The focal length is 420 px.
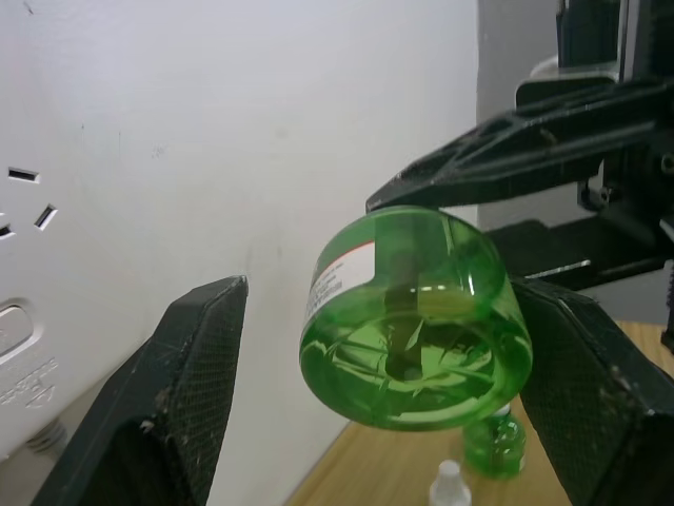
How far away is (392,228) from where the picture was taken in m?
0.09

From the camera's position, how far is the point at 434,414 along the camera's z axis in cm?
8.6

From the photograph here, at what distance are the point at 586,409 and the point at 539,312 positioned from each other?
0.02 metres

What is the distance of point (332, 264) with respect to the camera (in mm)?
94

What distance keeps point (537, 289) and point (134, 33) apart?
0.19 meters

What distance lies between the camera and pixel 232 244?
235 millimetres

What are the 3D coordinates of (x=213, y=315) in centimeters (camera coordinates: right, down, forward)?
(-2.2, 1.2, 7.7)

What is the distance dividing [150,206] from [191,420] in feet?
0.48

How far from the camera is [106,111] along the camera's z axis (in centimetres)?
17.0

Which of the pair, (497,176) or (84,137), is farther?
(84,137)

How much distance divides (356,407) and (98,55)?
170mm

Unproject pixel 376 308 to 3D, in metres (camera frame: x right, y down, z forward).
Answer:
(0.008, 0.011, 0.077)

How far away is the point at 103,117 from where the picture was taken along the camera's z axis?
16.8 cm

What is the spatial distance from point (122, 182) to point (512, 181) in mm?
155

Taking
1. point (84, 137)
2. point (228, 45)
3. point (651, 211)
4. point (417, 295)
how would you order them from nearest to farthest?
point (417, 295), point (651, 211), point (84, 137), point (228, 45)

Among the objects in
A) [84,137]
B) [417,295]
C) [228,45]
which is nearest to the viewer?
[417,295]

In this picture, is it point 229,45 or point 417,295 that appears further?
point 229,45

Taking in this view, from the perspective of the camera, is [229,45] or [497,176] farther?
[229,45]

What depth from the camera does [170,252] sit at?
198mm

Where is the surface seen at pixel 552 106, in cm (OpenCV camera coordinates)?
(5.2, -3.4, 9.7)

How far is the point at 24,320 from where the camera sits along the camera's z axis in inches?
4.71

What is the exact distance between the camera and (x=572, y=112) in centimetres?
9.2
